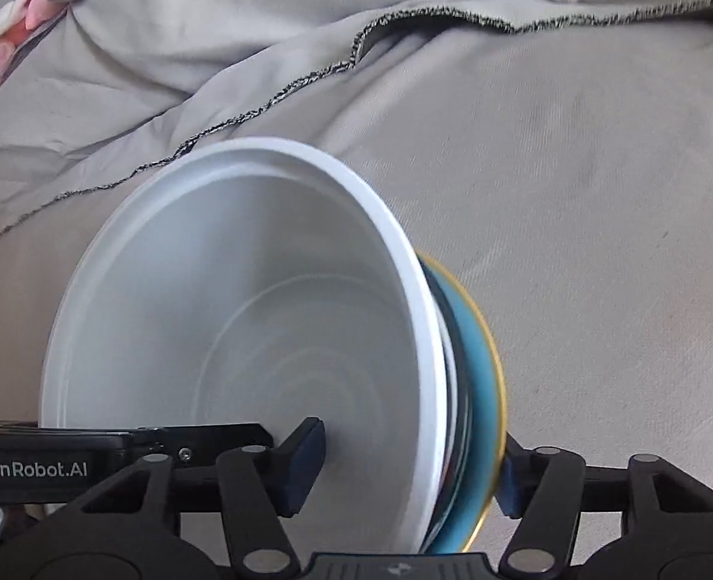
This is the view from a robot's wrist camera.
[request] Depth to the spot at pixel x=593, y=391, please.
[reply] 6.5 inches
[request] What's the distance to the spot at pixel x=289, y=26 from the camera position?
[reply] 19.3 inches
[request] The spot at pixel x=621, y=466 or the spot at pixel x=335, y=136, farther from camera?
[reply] the spot at pixel x=335, y=136
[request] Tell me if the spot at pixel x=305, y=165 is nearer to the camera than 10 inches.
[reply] yep
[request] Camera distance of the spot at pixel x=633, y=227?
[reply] 7.7 inches
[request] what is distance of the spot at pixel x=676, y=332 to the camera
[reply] 6.2 inches
